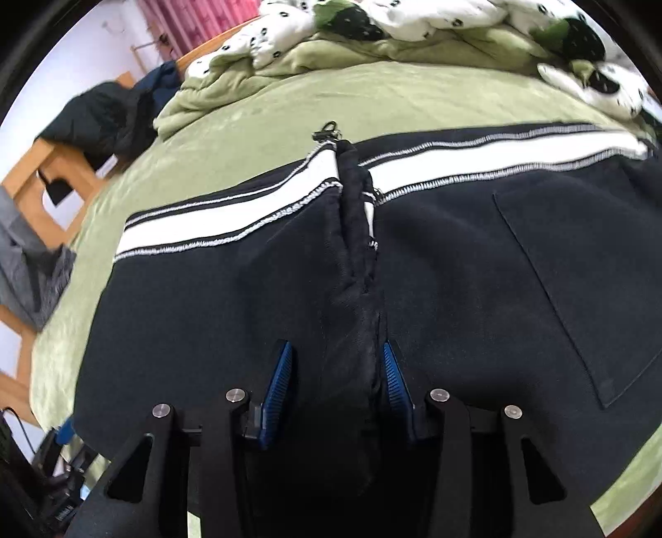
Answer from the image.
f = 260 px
Operator: Would you say the point at column 233, row 173 or the point at column 528, row 260 is farther from the camera?
Robot: the point at column 233, row 173
Operator: Which sits further from the lens, the point at column 471, row 92 or the point at column 152, row 268?
Robot: the point at column 471, row 92
Operator: Tell me if the point at column 419, row 243 is beyond 7 centimetres from the camera. Reply YES or NO.
Robot: YES
Operator: what is the distance from camera to the point at column 158, row 183 minus the distance to the point at column 273, row 158
(Unit: centimeters)
Robot: approx. 10.4 centimetres
Operator: Measure how far the point at column 471, row 92 and the point at column 528, row 260 are from each other. (Unit: centimeters)
Robot: approx. 32.2 centimetres
Operator: Can you measure the point at column 158, row 183 to the point at column 273, row 158 (centimeters)?
Robot: approx. 27.8 centimetres
